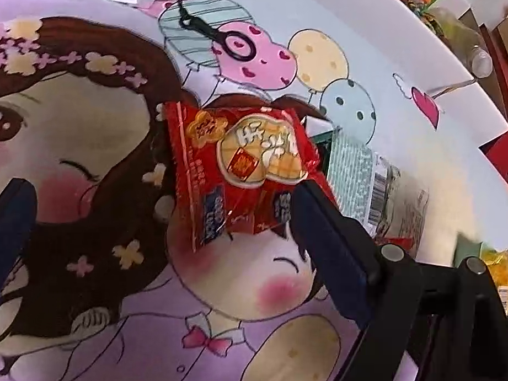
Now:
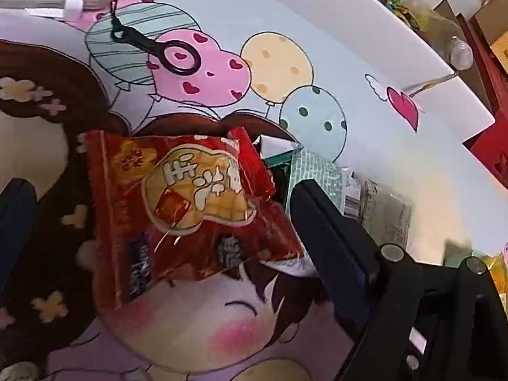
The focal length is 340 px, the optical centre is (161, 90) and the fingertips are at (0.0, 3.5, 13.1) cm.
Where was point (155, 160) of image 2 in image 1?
[227, 127]
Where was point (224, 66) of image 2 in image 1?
[274, 56]
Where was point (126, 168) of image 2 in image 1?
[201, 134]
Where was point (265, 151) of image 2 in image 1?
[309, 130]
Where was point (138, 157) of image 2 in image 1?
[212, 125]
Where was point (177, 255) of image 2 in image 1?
[245, 206]
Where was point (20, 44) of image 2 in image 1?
[102, 25]
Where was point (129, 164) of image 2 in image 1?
[204, 130]
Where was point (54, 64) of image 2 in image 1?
[133, 44]
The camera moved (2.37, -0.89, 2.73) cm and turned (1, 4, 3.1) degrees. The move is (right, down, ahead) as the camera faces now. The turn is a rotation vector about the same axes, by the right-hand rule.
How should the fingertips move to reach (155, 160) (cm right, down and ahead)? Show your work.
Same point in image 1: (227, 127)
Lens distortion: small
Corrected for the turn = (227, 127) rotated by (-1, -4, -3.1) degrees = (205, 130)
Parallax in x = 205 - 155 = 50 px
Pixels from centre = 205 - 161 = 44 px
Depth = (focal length × move right - pixels from centre × move ahead) / parallax = (340 × 2.37 - 44 × 2.73) / 50 = (805.8 - 120.12) / 50 = 685.68 / 50 = 13.7 cm
Right of the camera = (x - centre x) × depth / focal length = (155 - 161) × 13.7 / 340 = -0.2 cm
Down from the camera = (y - centre y) × depth / focal length = (160 - 90) × 13.7 / 340 = 2.8 cm
From the fingertips = (right, down, depth) - fingertips = (-0.2, 2.8, 13.7) - (0.0, 3.5, 13.1) = (-0.2, -0.7, 0.6) cm
Would closing now pinch that exact spot? maybe
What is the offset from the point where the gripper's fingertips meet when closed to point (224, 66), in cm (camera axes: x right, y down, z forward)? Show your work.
Same point in image 1: (274, 56)
Lens distortion: too large to triangulate
Depth by eye ≈ 20.9 cm
Right of the camera = (x - centre x) × depth / focal length = (224 - 161) × 20.9 / 340 = 3.9 cm
Down from the camera = (y - centre y) × depth / focal length = (66 - 90) × 20.9 / 340 = -1.5 cm
From the fingertips = (right, down, depth) - fingertips = (3.9, -1.5, 20.9) - (0.0, 3.5, 13.1) = (3.9, -5.0, 7.8) cm
Would closing now pinch that exact spot? no
